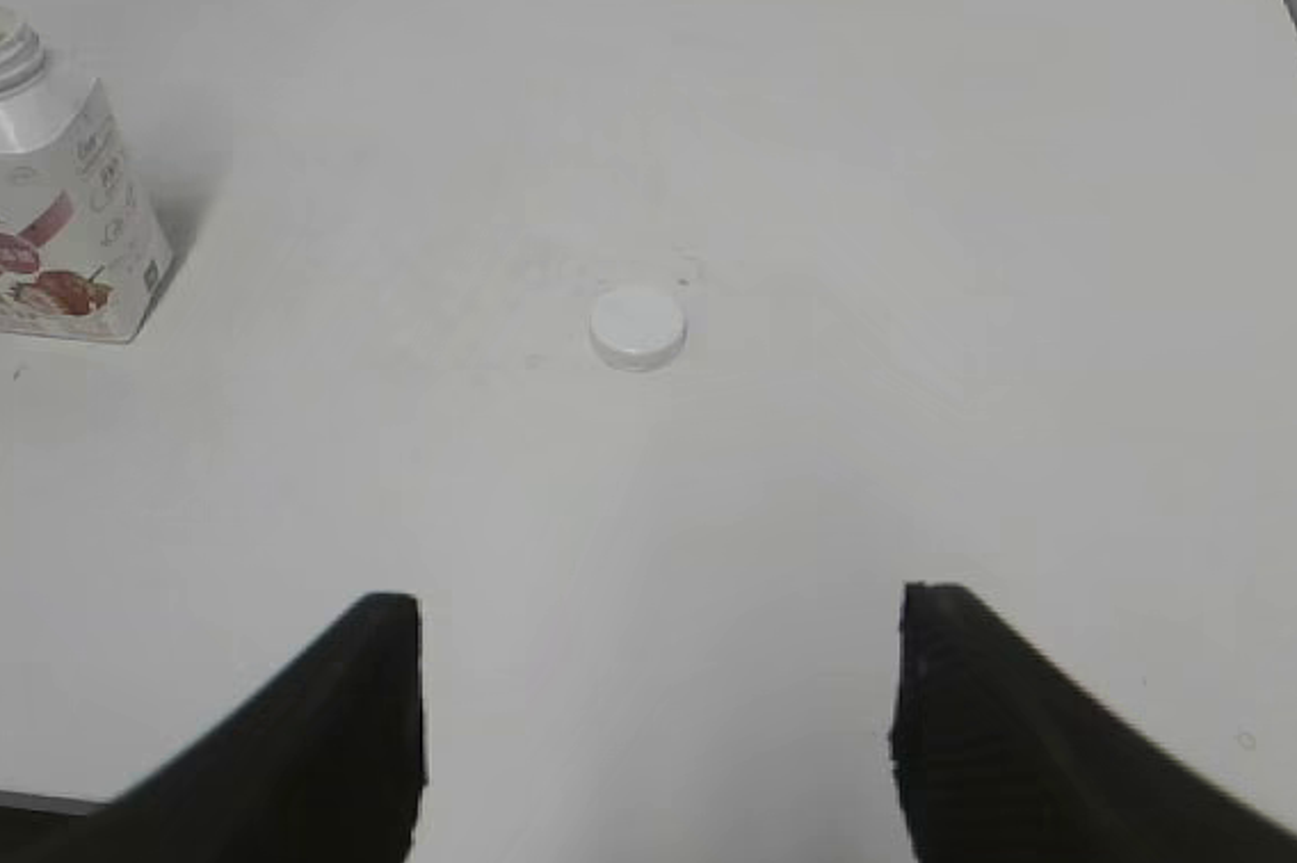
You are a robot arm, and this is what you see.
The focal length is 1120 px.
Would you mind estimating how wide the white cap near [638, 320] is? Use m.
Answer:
0.036 meters.
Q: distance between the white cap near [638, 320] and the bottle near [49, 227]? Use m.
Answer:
0.204 meters.
